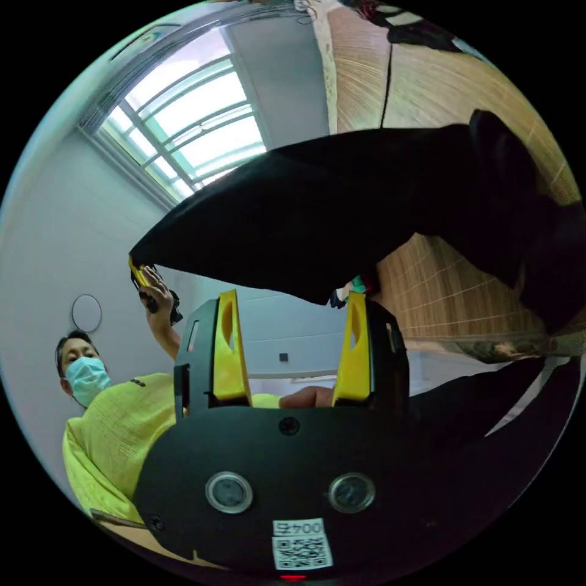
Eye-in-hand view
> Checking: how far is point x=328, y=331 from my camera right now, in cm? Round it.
181
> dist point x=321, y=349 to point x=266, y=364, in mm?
670
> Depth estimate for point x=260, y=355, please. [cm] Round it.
192
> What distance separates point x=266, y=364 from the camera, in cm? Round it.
189
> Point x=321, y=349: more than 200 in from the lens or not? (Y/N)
N.
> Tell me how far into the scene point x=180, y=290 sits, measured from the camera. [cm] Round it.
235
